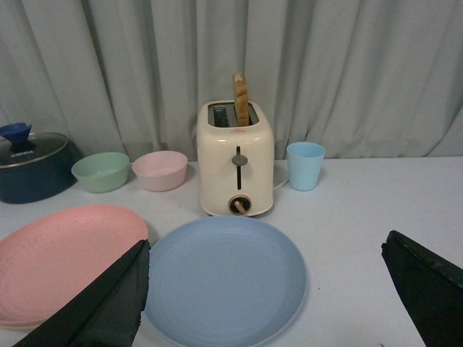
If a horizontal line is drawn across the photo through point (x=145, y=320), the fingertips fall above it.
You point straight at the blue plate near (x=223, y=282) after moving 2 centimeters to the left and 26 centimeters down.
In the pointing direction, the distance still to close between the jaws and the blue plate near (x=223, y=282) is 20 centimeters.
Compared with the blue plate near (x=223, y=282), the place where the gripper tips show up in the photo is higher.
